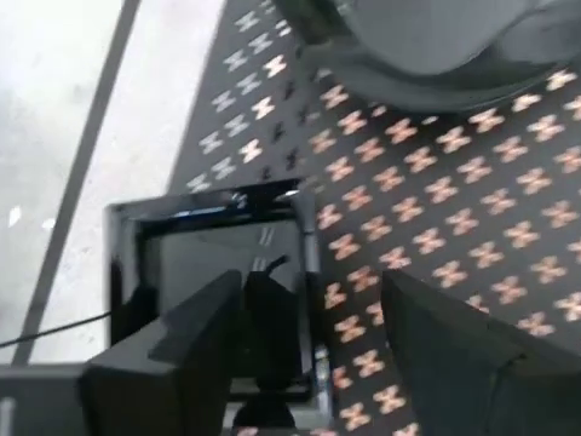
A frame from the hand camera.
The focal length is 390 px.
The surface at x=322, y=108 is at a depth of 133 mm.
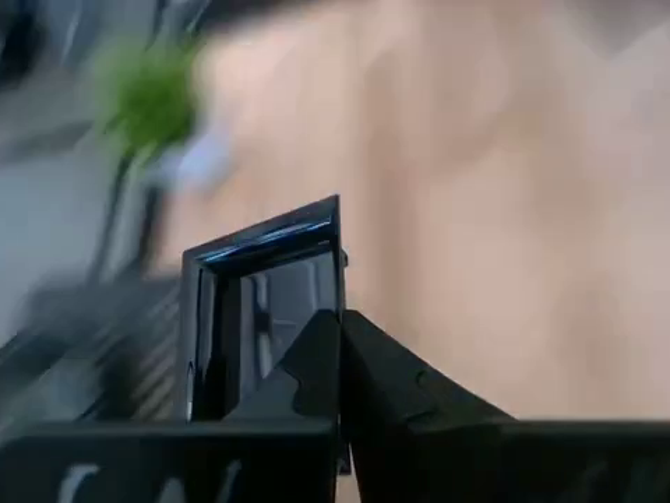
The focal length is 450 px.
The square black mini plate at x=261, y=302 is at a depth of 134 mm.
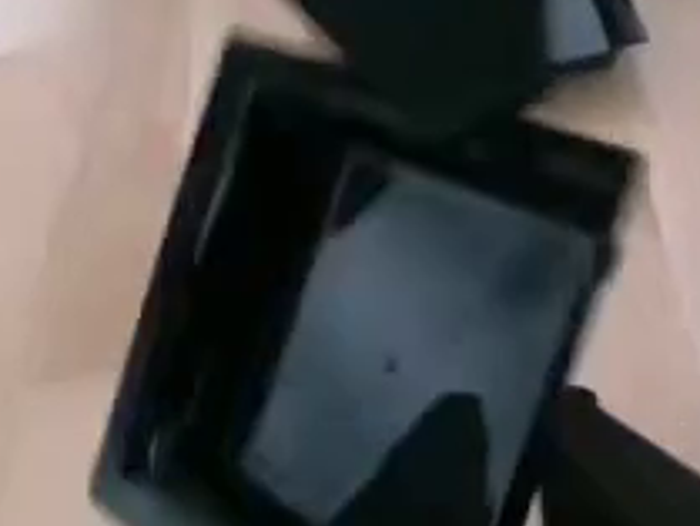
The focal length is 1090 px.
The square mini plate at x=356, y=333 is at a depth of 128 mm.
